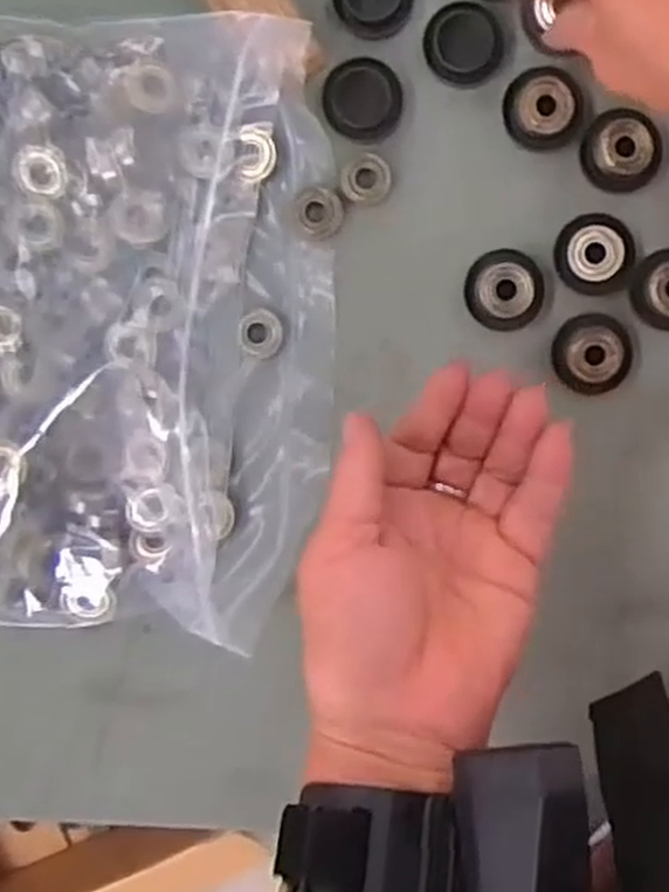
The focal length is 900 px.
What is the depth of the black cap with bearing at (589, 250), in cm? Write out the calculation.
Edge pixels: (554, 255), (635, 255)
Physical span ≈ 3.2 cm
Apparent span = 635 − 554 = 81 px
Distance = focal length × physical span ÷ apparent span = 900 × 3.2 ÷ 81 = 35.6 cm
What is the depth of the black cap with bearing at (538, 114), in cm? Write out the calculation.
Edge pixels: (544, 66), (543, 151)
Physical span ≈ 3.3 cm
Apparent span = √((544 − 543)² + (151 − 66)²) = 85 px
Distance = focal length × physical span ÷ apparent span = 900 × 3.3 ÷ 85 = 34.9 cm
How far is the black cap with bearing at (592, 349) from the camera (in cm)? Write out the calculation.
Edge pixels: (550, 355), (634, 355)
Physical span ≈ 3.4 cm
Apparent span = 634 − 550 = 84 px
Distance = focal length × physical span ÷ apparent span = 900 × 3.4 ÷ 84 = 36.4 cm
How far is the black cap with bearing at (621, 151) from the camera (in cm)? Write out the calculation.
Edge pixels: (621, 108), (621, 193)
Physical span ≈ 3.4 cm
Apparent span = 193 − 108 = 85 px
Distance = focal length × physical span ÷ apparent span = 900 × 3.4 ÷ 85 = 36.0 cm
